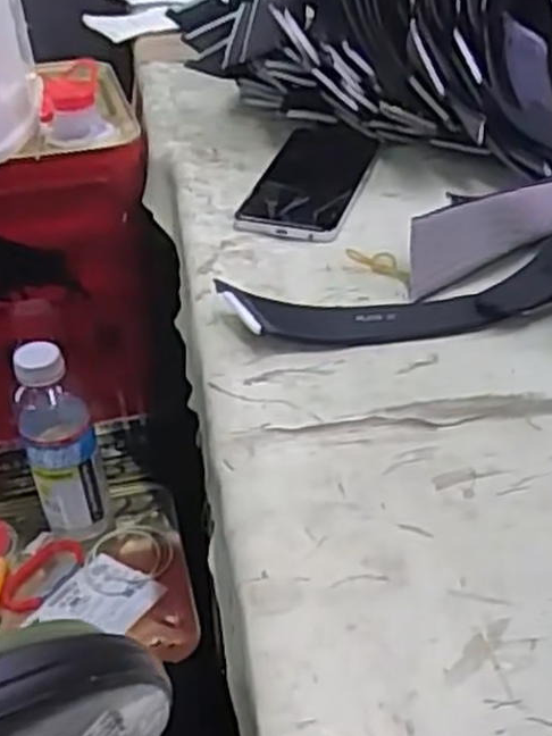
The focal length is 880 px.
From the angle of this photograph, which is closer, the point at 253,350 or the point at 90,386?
the point at 253,350

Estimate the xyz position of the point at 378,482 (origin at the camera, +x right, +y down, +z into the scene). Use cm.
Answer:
(4.9, 5.5, 41.5)

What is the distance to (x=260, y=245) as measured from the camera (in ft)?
2.019

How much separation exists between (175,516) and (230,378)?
49.3 cm

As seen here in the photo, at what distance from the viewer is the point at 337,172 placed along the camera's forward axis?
0.752m

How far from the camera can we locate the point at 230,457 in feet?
1.428

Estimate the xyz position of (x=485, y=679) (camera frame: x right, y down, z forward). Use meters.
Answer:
(0.081, 0.121, 0.324)

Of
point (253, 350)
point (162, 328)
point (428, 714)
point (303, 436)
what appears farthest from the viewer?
point (162, 328)

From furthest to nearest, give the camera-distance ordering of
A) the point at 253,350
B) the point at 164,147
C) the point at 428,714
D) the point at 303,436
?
1. the point at 164,147
2. the point at 253,350
3. the point at 303,436
4. the point at 428,714

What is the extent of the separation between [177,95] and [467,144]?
0.284 meters

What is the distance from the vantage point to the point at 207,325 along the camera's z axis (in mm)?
536

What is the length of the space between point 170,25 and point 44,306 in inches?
14.64

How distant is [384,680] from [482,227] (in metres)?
0.335

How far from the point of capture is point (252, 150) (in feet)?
2.453

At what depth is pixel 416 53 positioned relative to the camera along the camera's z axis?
2.106 feet

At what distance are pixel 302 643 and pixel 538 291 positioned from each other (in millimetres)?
287

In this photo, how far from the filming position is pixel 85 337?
32.77 inches

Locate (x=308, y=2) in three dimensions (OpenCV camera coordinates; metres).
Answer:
(0.032, -0.330, 0.850)

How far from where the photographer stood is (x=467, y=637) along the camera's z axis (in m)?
0.339

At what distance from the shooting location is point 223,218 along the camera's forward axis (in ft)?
2.130

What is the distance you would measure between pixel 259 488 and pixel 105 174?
0.421 meters

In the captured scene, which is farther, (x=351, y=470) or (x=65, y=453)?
(x=65, y=453)
